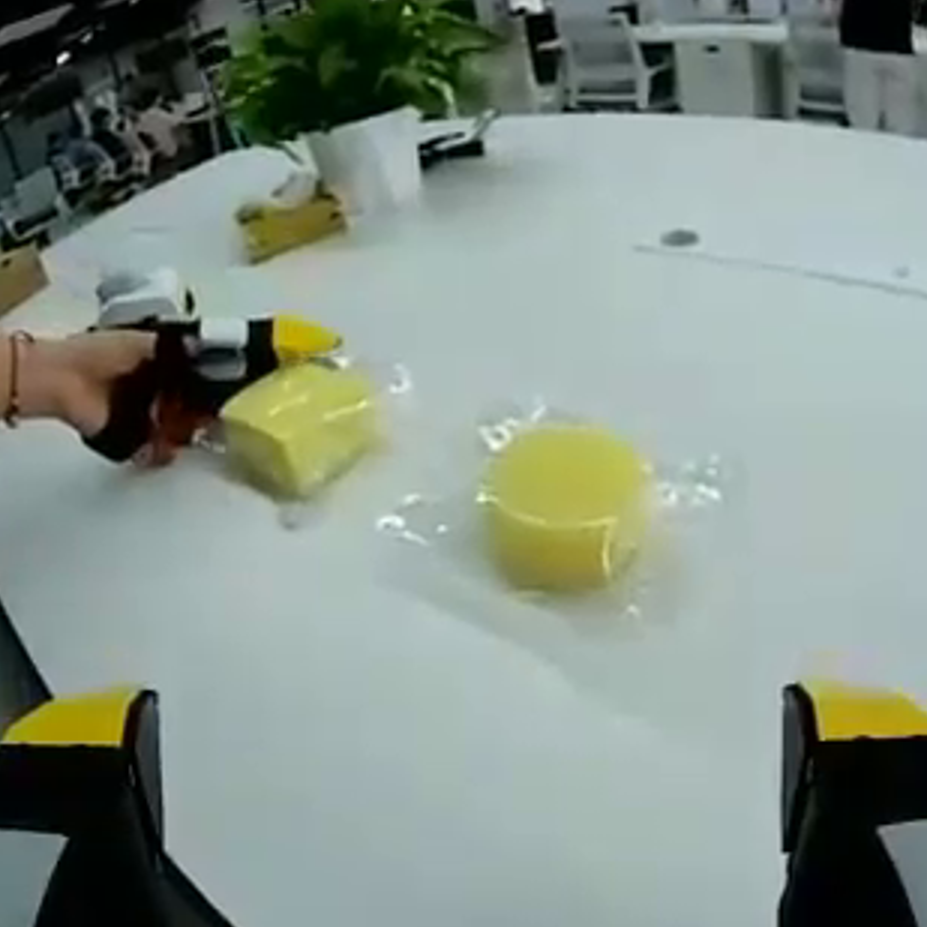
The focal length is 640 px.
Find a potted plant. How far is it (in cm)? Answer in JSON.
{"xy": [346, 55], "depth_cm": 65.5}
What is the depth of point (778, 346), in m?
0.392
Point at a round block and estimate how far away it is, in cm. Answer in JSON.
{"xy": [565, 505], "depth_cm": 26.9}
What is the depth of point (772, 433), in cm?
32.8
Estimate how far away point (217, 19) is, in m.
4.583
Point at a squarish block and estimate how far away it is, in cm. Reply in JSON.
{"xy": [301, 430], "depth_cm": 35.3}
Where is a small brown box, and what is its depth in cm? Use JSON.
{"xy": [292, 226], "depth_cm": 74.0}
